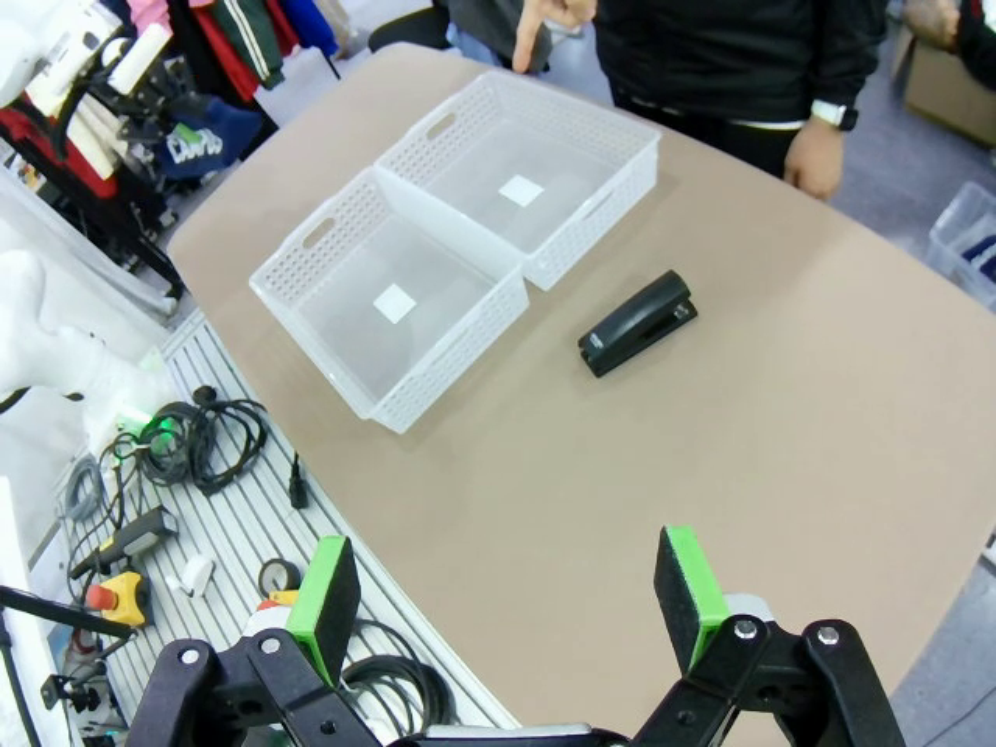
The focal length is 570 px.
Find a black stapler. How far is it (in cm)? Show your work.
Position in the image: (659, 310)
Opposite edges: (585, 360), (688, 289)
Size in pixels = √((688 - 585)² + (360 - 289)²) = 125 px
Physical size ≈ 11.4 cm
Depth = focal length · physical size / size in pixels = 570 · 11.4 / 125 = 52.0 cm
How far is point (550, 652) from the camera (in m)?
0.433
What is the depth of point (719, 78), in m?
0.617
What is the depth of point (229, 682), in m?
0.086
